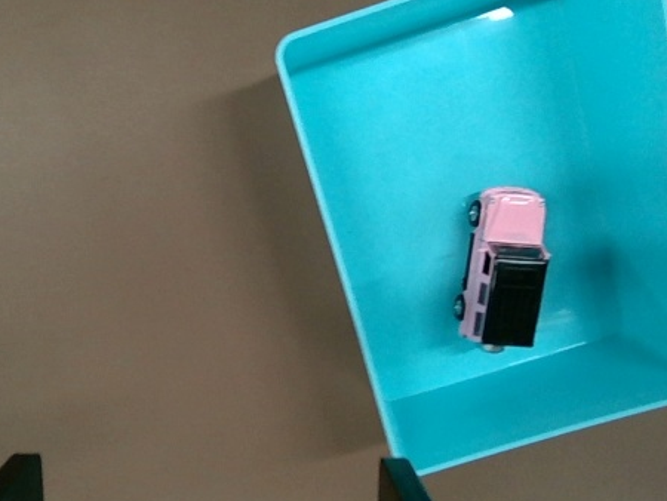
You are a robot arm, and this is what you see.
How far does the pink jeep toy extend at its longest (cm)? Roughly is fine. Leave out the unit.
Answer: 13
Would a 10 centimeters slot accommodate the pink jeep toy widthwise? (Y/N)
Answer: Y
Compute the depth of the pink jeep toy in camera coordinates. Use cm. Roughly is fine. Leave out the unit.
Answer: 44
